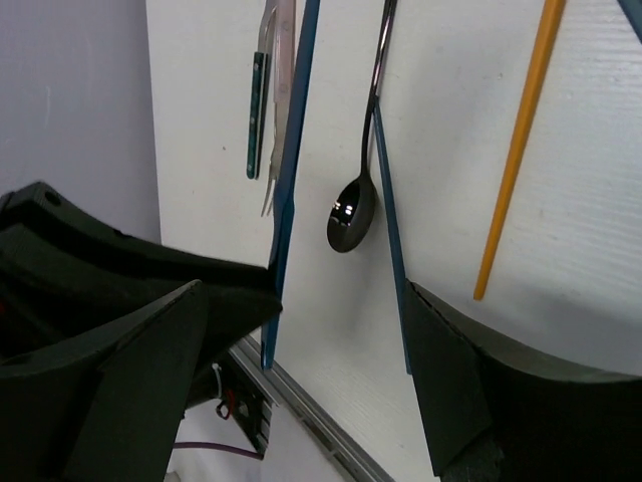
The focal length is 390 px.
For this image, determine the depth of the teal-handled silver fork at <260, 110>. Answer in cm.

35.7 cm

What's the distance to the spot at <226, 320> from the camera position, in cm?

19.7 cm

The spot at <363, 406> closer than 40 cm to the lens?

yep

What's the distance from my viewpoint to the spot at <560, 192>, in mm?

181 mm

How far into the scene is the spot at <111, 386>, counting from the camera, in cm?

8.1 cm

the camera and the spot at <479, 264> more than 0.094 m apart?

yep

